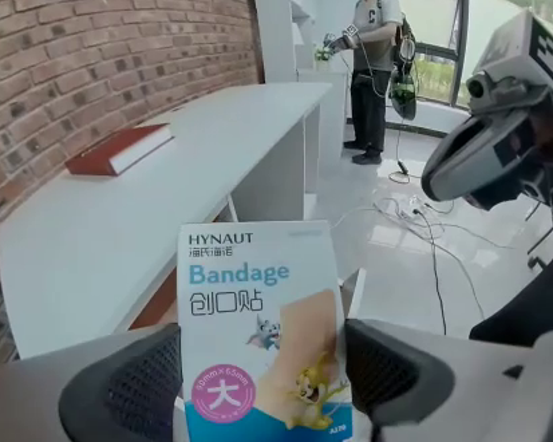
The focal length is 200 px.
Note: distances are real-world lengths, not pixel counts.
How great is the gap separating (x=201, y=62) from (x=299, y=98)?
661 millimetres

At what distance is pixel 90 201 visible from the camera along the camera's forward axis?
10.23 inches

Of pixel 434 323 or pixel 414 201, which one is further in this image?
pixel 414 201

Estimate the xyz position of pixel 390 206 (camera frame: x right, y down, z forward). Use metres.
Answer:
(0.774, -0.098, 1.291)

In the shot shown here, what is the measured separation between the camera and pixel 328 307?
0.312 feet

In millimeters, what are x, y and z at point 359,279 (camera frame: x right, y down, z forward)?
(134, 93, 308)

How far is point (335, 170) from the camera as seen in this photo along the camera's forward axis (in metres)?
1.640

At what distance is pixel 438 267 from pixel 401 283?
273 mm

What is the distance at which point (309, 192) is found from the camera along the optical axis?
1339 mm

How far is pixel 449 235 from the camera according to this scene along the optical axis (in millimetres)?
1077

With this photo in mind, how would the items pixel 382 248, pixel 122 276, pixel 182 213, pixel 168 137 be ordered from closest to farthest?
1. pixel 122 276
2. pixel 182 213
3. pixel 168 137
4. pixel 382 248

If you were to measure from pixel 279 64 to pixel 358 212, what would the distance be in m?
1.214

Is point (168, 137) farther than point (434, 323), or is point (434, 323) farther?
point (434, 323)

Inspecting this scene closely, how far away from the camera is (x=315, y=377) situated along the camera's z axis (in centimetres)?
8.0

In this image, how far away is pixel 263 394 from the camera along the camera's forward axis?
0.072 metres

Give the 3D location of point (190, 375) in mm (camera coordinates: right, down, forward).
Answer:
(-36, 68, 70)

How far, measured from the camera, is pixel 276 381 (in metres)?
0.076

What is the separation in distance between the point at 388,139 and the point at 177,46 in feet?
7.207

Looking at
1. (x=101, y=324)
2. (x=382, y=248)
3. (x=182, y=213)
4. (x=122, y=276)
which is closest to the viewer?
(x=101, y=324)

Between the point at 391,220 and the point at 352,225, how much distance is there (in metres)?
0.270

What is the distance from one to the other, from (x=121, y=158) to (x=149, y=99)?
0.568m

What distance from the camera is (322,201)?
136.7 centimetres

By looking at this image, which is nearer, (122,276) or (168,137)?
(122,276)
